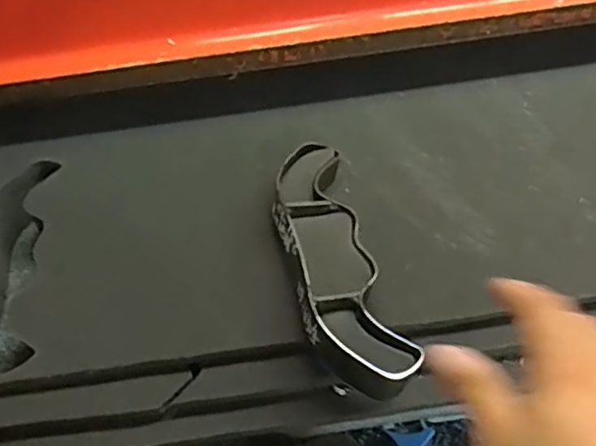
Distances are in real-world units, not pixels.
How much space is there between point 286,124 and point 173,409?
0.918ft

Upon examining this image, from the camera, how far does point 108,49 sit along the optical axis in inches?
22.37

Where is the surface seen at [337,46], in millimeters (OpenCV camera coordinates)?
(36, -161, 571)

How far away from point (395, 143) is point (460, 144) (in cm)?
5.9

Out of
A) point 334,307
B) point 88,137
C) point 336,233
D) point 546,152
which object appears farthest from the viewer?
point 88,137

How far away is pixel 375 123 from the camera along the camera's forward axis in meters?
0.59

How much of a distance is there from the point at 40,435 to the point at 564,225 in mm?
426

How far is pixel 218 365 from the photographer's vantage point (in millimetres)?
455

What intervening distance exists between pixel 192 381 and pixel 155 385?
0.084 ft

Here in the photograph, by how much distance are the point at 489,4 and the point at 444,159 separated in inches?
5.86

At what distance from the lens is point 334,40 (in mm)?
566

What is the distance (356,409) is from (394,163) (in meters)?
0.22

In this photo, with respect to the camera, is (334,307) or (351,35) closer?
(334,307)

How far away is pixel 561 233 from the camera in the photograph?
496 millimetres

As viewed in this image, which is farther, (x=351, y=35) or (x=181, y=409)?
(x=351, y=35)

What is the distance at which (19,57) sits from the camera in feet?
1.86

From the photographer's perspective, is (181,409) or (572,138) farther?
(572,138)

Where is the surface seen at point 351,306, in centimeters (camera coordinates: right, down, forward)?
(3.7, 5.7, 43.0)

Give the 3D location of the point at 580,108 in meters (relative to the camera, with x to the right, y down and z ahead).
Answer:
(0.257, -0.104, 0.568)

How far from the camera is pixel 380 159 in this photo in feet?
1.83

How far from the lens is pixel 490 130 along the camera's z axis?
22.54 inches

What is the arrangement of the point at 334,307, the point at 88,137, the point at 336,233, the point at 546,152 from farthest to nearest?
the point at 88,137, the point at 546,152, the point at 336,233, the point at 334,307

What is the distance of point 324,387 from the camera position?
0.45m
